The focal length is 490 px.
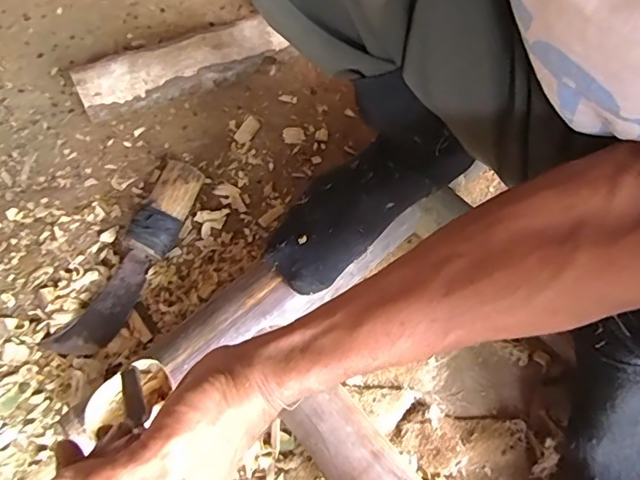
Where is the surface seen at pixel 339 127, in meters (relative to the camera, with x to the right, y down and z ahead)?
(0.024, -0.145, 0.627)

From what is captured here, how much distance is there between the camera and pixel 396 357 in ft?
0.87

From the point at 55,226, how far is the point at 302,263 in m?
0.31

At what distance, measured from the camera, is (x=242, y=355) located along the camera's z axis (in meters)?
0.29

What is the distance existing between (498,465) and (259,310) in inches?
10.23

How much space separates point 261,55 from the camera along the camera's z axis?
0.63m

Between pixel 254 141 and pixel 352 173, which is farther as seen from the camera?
pixel 254 141

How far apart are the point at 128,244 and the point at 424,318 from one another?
363 mm

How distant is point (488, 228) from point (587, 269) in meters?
0.05

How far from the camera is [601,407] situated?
39.8cm

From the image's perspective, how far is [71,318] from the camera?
495 mm

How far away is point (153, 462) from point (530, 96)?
29.8 centimetres

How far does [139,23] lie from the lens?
0.70 meters

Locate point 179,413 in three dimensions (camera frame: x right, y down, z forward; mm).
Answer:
(-72, 88, 248)

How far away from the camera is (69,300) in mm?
505

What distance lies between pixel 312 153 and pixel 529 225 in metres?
0.39

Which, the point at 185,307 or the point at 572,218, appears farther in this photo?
the point at 185,307

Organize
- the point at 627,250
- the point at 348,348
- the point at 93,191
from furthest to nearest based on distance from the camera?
1. the point at 93,191
2. the point at 348,348
3. the point at 627,250

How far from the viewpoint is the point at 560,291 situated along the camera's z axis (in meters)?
0.24

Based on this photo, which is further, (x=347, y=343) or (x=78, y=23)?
(x=78, y=23)

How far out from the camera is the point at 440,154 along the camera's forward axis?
1.409 ft

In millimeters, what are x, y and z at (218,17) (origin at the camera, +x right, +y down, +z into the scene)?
(-149, -326, 705)

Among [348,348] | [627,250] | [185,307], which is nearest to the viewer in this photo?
[627,250]
